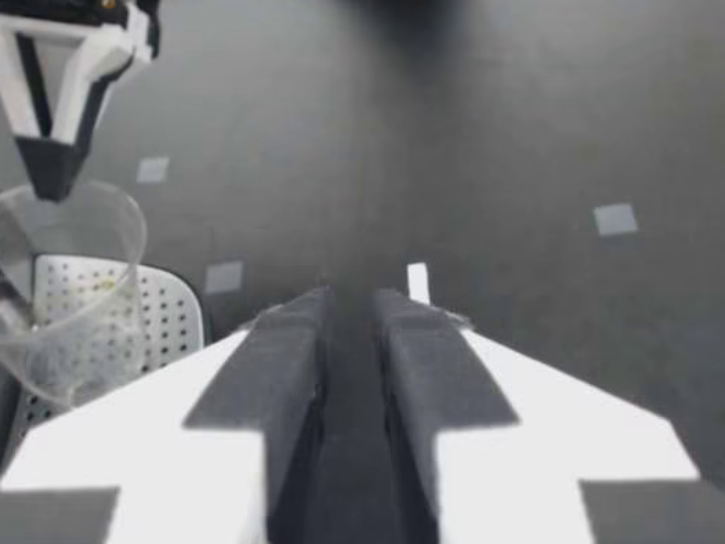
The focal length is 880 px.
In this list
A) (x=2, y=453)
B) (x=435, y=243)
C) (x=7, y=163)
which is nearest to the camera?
(x=2, y=453)

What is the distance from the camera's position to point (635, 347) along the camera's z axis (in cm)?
41.4

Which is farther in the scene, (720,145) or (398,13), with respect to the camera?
(398,13)

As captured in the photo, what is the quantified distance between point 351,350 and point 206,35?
0.969 feet

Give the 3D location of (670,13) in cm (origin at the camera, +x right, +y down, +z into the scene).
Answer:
(19.3, -16.2, 55.0)

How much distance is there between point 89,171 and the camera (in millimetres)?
560

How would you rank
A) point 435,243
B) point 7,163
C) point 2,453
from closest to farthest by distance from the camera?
point 2,453
point 435,243
point 7,163

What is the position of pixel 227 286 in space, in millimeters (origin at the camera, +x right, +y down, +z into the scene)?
(-74, 8, 482)

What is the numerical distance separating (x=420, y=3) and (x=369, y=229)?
200mm

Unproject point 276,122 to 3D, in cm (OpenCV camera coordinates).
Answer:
(-5.4, -9.5, 55.6)

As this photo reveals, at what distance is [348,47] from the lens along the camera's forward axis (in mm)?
586

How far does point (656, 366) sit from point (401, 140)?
0.671 feet

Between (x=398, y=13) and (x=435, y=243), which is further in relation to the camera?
(x=398, y=13)

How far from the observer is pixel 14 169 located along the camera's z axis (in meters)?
0.57

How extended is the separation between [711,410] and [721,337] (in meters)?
0.04

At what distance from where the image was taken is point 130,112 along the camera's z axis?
1.929 ft

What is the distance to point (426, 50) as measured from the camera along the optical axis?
571mm

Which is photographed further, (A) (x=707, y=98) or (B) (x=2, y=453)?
(A) (x=707, y=98)

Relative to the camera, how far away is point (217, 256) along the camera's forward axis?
49.7cm

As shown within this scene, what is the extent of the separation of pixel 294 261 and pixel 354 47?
0.18 meters

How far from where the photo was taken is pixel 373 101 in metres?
0.55

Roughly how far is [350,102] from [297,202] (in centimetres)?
8.4

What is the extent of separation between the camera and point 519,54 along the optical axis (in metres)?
0.55
